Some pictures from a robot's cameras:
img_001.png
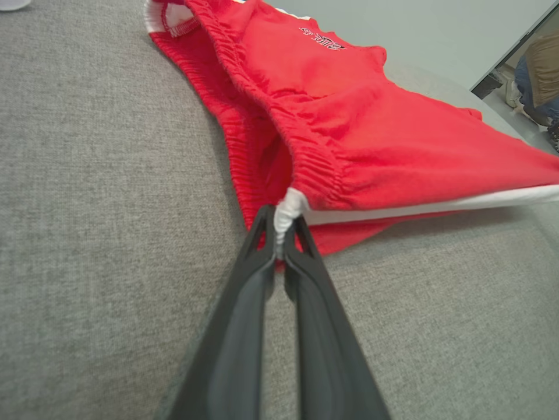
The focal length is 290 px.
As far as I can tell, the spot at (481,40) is 85.9 cm from the camera.
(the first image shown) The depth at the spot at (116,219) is 10.5 cm.
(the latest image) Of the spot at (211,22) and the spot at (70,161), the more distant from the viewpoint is the spot at (211,22).
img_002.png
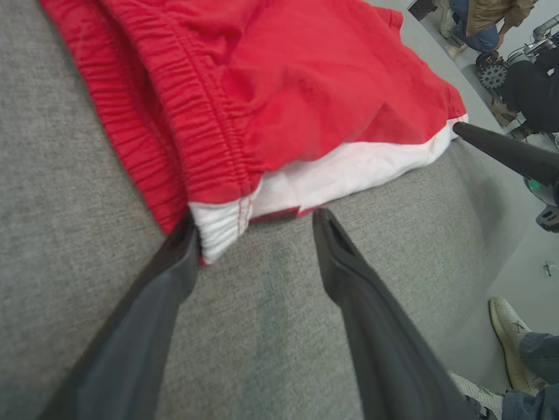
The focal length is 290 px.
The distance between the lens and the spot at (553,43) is 180.6 cm.
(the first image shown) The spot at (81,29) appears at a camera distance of 15.3 cm.
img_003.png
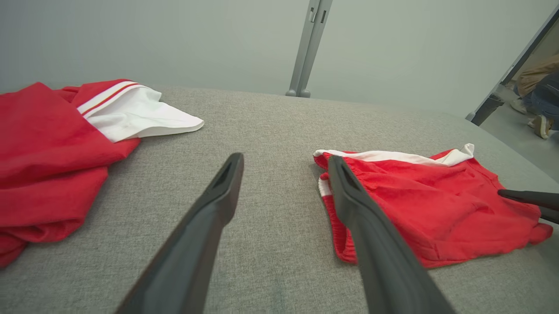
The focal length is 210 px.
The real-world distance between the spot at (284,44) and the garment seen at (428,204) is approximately 58.4 cm.
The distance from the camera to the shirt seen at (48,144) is 16.9 cm.
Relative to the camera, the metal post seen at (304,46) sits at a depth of 66.0 cm.
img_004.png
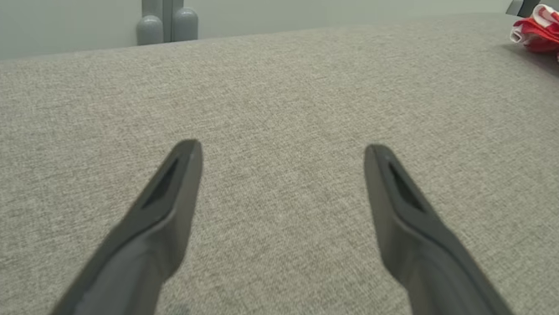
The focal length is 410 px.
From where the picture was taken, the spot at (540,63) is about 38.0 cm away.
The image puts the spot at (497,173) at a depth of 23.1 cm.
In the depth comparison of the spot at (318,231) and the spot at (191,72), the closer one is the spot at (318,231).
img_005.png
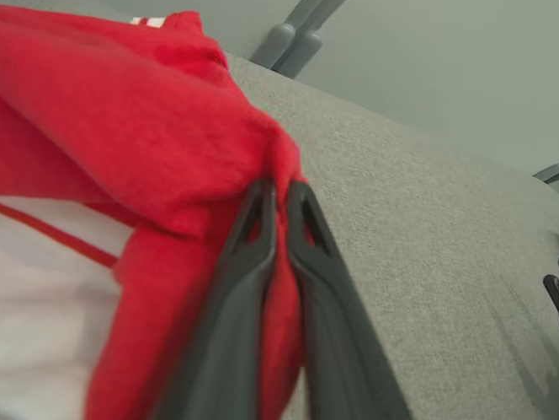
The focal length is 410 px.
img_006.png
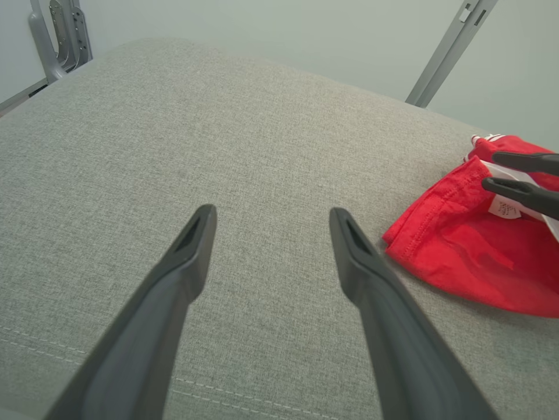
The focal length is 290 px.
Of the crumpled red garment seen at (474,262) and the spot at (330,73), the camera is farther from the spot at (330,73).
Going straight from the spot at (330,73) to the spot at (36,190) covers 72.1 cm.
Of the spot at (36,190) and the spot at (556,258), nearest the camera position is the spot at (36,190).
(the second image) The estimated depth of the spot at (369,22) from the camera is 23.8 cm.
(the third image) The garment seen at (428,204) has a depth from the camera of 22.0 cm.
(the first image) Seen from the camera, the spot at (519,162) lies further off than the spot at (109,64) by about 7.7 cm.
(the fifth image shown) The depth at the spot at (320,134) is 28.6 cm.
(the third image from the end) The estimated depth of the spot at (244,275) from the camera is 15.4 cm.
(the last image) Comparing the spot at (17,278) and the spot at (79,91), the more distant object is the spot at (79,91).
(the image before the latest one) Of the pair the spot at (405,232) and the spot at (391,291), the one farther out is the spot at (405,232).
